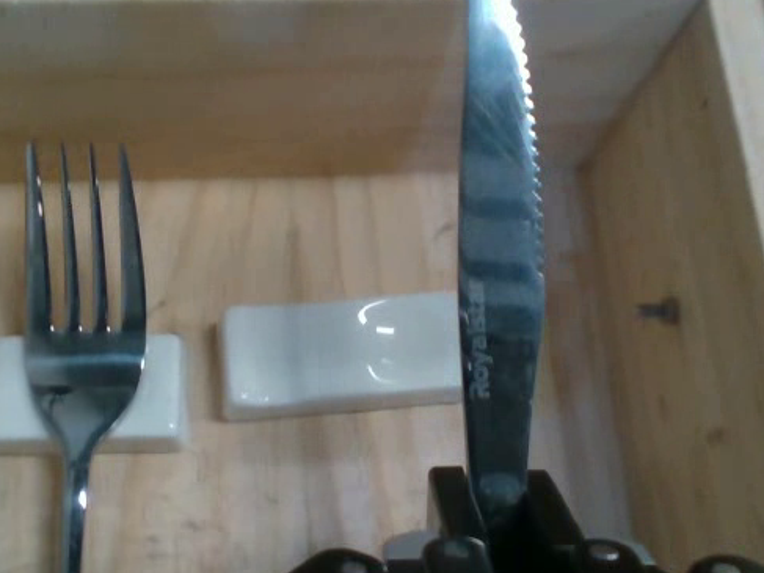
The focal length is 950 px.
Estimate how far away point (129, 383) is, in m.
0.270
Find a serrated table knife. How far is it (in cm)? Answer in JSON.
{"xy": [498, 244], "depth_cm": 16.5}
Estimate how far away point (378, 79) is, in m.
0.271
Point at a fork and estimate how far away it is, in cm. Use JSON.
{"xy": [82, 369], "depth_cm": 26.9}
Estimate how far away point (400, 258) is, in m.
0.310
